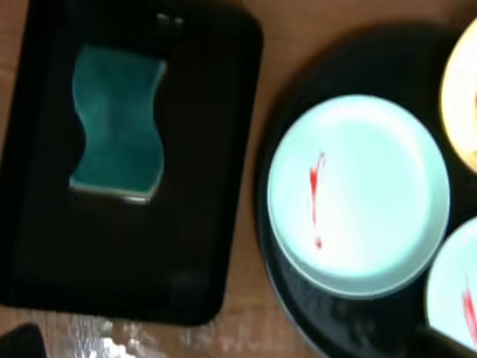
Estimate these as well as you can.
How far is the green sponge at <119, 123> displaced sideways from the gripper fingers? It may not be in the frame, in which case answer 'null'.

8.7 cm to the left

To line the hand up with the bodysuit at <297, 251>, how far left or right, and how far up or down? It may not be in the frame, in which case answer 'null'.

null

